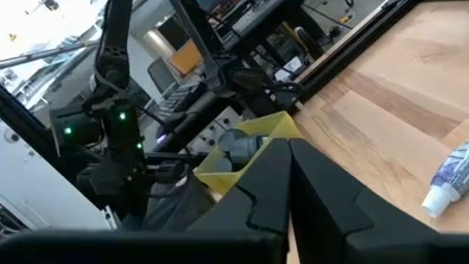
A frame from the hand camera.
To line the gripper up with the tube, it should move 166 mm right and 122 mm down.
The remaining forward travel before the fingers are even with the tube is 183 mm.
